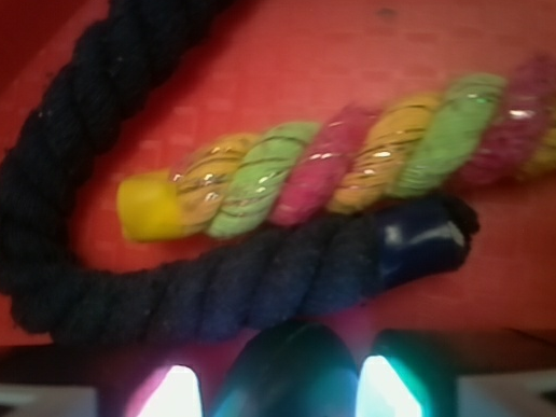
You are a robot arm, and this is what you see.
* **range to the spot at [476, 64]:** 6.1 cm
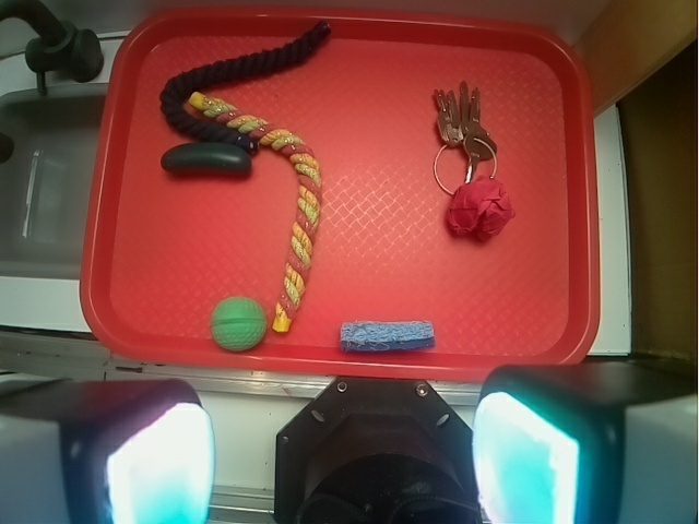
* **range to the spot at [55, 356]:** 30.3 cm
